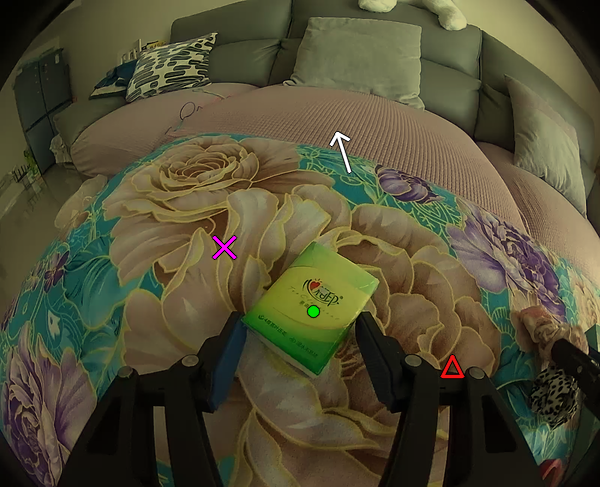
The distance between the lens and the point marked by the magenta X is 6.1 inches.
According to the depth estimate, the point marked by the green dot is 4.4 inches from the camera.
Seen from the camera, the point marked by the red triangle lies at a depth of 4.3 inches.
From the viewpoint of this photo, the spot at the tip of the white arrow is 12.1 inches away.
